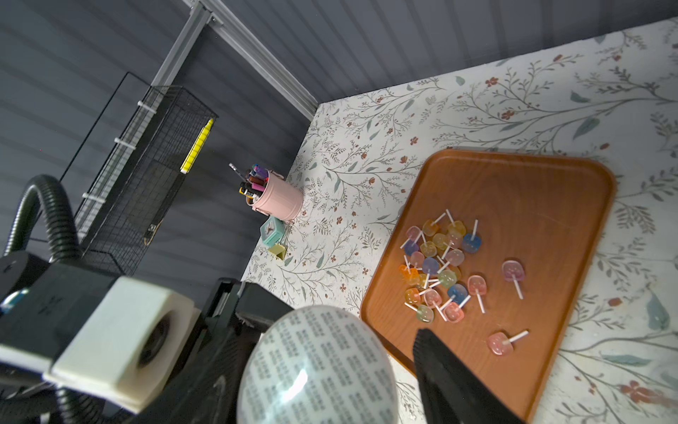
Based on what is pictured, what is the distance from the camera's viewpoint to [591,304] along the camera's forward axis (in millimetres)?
234

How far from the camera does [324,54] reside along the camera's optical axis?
22.94 inches

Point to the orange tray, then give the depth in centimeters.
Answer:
(531,206), 29.1 centimeters

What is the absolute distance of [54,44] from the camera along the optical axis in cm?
43.9

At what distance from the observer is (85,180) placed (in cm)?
49.4

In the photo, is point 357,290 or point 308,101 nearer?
point 357,290

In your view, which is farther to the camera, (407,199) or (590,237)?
(407,199)

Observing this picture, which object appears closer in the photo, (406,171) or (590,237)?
(590,237)

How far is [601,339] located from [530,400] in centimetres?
8.4

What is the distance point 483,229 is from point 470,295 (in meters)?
0.084

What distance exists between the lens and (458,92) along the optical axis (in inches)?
16.93

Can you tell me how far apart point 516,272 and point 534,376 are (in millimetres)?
96

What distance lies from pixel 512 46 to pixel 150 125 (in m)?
0.723

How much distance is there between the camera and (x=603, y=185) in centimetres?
25.6

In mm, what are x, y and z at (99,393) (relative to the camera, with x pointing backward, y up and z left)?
(-72, -53, 70)

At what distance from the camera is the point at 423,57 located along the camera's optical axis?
0.469m

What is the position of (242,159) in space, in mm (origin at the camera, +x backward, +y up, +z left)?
(-705, 134, 254)

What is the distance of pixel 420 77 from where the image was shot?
0.518 m
